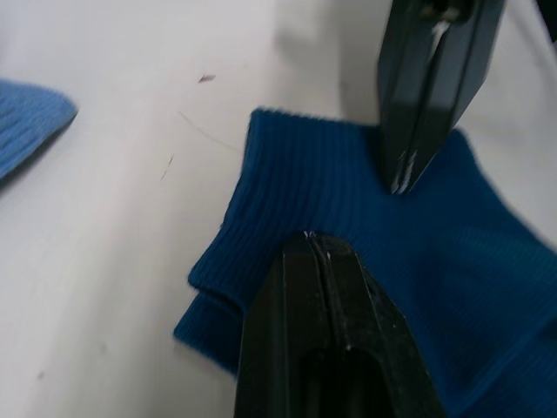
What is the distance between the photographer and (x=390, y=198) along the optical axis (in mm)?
110

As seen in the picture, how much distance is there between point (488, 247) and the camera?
9.5 cm

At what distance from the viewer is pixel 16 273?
108mm

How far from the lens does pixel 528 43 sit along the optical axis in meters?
0.17

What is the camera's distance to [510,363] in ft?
0.24

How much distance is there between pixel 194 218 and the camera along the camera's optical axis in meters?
0.12

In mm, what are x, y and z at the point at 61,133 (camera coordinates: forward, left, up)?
(138, 88, 30)

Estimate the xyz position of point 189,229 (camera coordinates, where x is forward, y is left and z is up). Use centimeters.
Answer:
(11.5, 3.0, -0.7)

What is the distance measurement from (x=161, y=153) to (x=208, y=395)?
8.7cm

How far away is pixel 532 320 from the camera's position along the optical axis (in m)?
0.08

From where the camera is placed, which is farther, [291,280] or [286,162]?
[286,162]

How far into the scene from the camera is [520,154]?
134mm

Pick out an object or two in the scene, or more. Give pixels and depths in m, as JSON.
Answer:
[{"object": "ribbed navy fabric", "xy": [313, 183], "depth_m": 0.109}]

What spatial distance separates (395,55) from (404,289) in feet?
0.23

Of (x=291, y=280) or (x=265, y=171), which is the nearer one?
(x=291, y=280)

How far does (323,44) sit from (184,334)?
14.4cm

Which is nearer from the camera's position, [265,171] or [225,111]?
[265,171]

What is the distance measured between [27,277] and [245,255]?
0.07 meters
